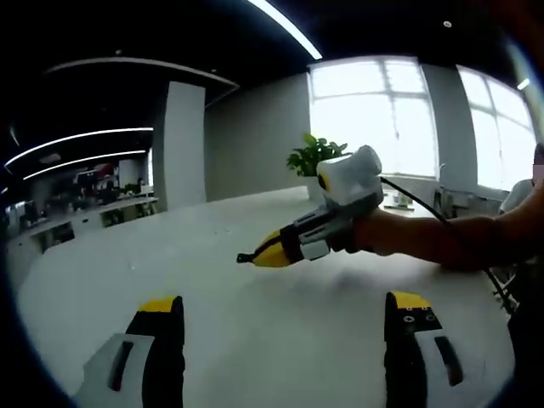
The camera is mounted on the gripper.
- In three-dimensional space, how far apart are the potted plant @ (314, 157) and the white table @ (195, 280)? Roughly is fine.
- 82 centimeters.
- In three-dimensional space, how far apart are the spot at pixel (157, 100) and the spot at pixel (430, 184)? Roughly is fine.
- 417 centimeters.
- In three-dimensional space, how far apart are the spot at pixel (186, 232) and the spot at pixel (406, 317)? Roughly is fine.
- 52 centimeters.
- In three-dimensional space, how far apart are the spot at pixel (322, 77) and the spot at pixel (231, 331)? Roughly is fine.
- 305 centimeters.
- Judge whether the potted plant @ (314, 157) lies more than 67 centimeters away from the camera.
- Yes.
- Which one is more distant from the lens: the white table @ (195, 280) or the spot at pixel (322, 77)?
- The spot at pixel (322, 77).
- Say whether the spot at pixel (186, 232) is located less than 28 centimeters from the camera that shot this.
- No.
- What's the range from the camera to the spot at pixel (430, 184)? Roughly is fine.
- 161 centimeters.
